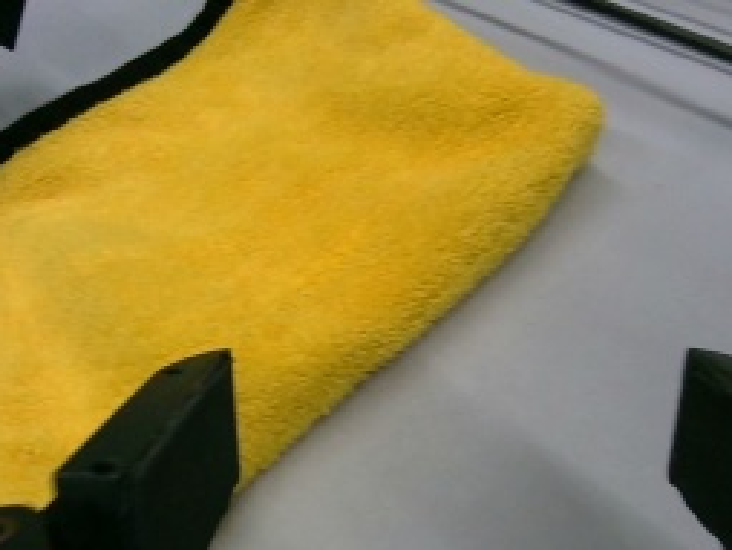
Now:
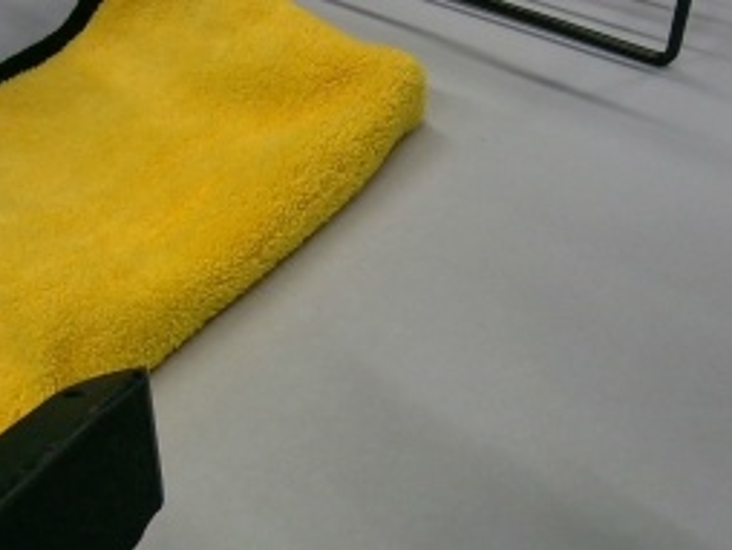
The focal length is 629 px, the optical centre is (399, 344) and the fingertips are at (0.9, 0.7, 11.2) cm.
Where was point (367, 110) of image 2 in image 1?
[543, 153]
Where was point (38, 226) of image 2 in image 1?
[172, 263]
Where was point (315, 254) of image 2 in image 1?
[473, 312]
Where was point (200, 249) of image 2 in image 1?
[358, 306]
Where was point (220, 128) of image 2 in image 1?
[367, 159]
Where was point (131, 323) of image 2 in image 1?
[283, 391]
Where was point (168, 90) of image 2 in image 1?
[305, 111]
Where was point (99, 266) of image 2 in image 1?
[246, 320]
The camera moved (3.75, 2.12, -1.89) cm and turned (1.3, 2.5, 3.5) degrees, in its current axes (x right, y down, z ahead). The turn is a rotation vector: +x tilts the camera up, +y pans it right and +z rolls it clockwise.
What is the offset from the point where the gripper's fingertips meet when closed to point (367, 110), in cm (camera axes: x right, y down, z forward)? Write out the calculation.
Match in image 1: (543, 153)
Lens distortion: small
Corrected for the turn = (543, 153) rotated by (-1.3, -2.5, -3.5) degrees = (502, 163)
Disparity in x = 502 − 367 = 135 px
Pixels from centre = 502 − 399 = 103 px
Depth = (focal length × move right − pixels from centre × move ahead) ÷ disparity = (629 × 3.75 − 103 × (-1.89)) ÷ 135 = (2358.75 − (-194.67)) ÷ 135 = 2553.42 ÷ 135 = 18.9 cm
Right of the camera = (x − centre x) × depth ÷ focal length = (367 − 399) × 18.9 ÷ 629 = -1.0 cm
Down from the camera = (y − centre y) × depth ÷ focal length = (110 − 344) × 18.9 ÷ 629 = -7.0 cm
Offset = (right, down, depth) − fingertips = (-1.0, -7.0, 18.9) − (0.9, 0.7, 11.2) = (-1.9, -7.7, 7.7) cm
Would closing now pinch that exact spot? no
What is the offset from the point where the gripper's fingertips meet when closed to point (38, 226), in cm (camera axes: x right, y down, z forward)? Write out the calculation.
Match in image 1: (172, 263)
Lens distortion: small
Corrected for the turn = (172, 263) rotated by (-1.3, -2.5, -3.5) degrees = (137, 291)
Disparity in x = 137 − 38 = 99 px
Pixels from centre = 137 − 399 = -262 px
Depth = (focal length × move right − pixels from centre × move ahead) ÷ disparity = (629 × 3.75 − (-262) × (-1.89)) ÷ 99 = (2358.75 − 495.18) ÷ 99 = 1863.57 ÷ 99 = 18.8 cm
Right of the camera = (x − centre x) × depth ÷ focal length = (38 − 399) × 18.8 ÷ 629 = -10.8 cm
Down from the camera = (y − centre y) × depth ÷ focal length = (226 − 344) × 18.8 ÷ 629 = -3.5 cm
Offset = (right, down, depth) − fingertips = (-10.8, -3.5, 18.8) − (0.9, 0.7, 11.2) = (-11.7, -4.2, 7.6) cm
Would closing now pinch that exact spot? no
